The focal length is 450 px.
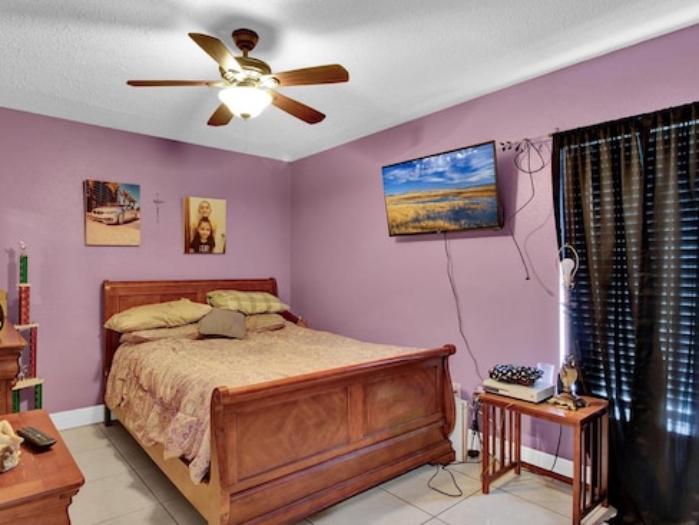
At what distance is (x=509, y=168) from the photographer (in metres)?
3.17

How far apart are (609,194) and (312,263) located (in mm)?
2886

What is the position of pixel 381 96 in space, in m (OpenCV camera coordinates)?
(0.23, -1.19, 3.32)

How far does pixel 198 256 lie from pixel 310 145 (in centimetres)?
155

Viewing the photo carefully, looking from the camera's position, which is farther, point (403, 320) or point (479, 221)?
point (403, 320)

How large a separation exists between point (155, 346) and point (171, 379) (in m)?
0.84

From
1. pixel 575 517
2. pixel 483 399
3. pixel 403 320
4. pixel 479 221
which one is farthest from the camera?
pixel 403 320

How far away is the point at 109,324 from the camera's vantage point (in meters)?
3.60

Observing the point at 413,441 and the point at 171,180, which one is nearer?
the point at 413,441

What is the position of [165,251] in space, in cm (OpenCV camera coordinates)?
(-171, -10, 415)

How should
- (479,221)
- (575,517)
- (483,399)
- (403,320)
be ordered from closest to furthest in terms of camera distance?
1. (575,517)
2. (483,399)
3. (479,221)
4. (403,320)

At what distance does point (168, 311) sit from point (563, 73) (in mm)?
3335

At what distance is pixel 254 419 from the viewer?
6.98ft

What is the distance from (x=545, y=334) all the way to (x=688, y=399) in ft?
2.67

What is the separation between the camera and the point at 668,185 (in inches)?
94.2

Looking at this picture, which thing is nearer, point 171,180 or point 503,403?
point 503,403

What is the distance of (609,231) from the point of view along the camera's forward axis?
8.47 ft

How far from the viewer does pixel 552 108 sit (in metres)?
2.95

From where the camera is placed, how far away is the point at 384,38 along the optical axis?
2492 millimetres

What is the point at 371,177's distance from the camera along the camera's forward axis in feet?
13.6

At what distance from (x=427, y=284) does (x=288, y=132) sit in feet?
6.11

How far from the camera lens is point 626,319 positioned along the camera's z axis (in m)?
2.53

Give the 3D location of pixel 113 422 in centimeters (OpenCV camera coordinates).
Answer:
(-200, 135, 374)
